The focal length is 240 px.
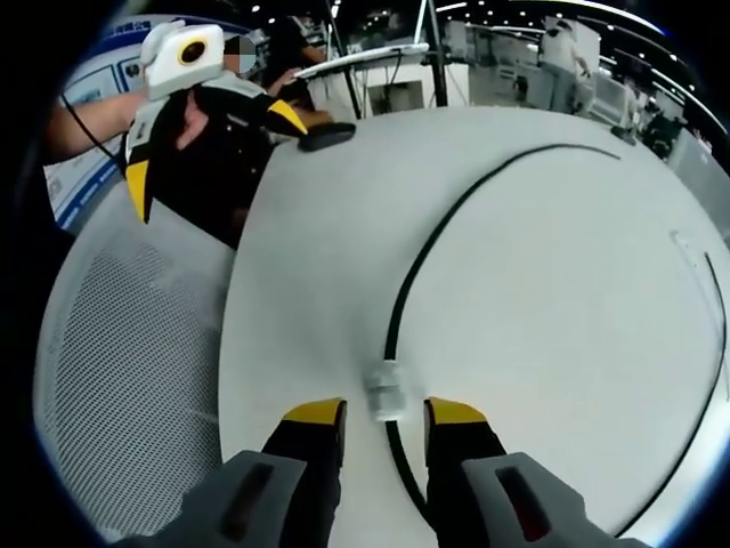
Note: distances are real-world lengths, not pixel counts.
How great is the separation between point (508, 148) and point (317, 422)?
1.227ft

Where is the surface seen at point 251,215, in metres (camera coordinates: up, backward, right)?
(0.086, -0.268, -0.157)

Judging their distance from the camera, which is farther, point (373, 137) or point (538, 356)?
point (373, 137)

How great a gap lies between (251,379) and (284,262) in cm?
10.7

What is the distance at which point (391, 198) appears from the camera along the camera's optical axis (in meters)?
0.23

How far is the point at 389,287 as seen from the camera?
172 millimetres

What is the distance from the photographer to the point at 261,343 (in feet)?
0.54

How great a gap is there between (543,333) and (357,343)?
125mm

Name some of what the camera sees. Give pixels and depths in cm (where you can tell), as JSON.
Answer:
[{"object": "gland", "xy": [384, 391], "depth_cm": 11.3}, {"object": "cable", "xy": [423, 257]}]

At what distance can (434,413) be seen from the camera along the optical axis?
86 mm

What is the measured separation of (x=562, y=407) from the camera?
0.327 feet

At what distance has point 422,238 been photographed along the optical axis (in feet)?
0.64

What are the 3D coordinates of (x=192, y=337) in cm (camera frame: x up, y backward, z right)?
(-5.2, -17.8, -17.6)

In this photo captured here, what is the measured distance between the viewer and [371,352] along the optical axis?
0.482ft

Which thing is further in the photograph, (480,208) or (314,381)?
(480,208)

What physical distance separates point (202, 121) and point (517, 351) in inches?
13.65

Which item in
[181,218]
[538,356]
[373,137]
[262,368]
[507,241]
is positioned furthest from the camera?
[373,137]

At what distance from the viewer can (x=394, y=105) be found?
1.90 meters
